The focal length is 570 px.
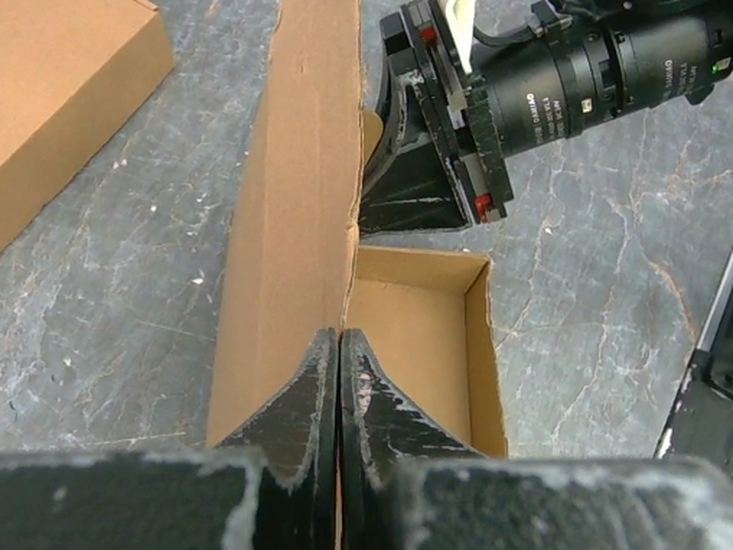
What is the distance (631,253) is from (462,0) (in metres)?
0.356

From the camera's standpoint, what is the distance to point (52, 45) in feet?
1.402

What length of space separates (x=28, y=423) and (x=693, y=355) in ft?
1.702

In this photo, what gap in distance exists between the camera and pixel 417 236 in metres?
0.481

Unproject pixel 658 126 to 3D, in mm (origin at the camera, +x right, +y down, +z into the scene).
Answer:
(289, -148, 564)

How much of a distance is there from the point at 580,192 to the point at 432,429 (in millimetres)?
486

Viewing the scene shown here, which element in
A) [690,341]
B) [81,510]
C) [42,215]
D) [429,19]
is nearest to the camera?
[81,510]

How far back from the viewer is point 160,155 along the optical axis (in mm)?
476

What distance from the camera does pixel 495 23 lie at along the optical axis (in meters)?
0.587

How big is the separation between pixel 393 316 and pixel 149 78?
298 millimetres

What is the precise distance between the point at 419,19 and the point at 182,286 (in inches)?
11.08

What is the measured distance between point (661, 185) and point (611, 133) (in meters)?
0.068

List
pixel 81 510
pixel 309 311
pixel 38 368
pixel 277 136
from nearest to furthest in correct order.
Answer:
pixel 81 510 < pixel 309 311 < pixel 277 136 < pixel 38 368

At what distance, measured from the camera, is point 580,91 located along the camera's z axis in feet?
0.812

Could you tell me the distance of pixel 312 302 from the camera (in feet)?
0.533

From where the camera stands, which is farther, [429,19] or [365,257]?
[365,257]

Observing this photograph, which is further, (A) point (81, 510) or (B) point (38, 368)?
(B) point (38, 368)

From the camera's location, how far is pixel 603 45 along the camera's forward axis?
24.3 cm

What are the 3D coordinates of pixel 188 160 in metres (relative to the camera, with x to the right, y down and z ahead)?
(-0.154, -0.098, 0.477)

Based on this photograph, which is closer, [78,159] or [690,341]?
[78,159]

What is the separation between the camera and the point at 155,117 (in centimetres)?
48.9

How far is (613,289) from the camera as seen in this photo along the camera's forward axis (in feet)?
1.605

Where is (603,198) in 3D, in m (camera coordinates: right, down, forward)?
(0.217, -0.070, 0.522)
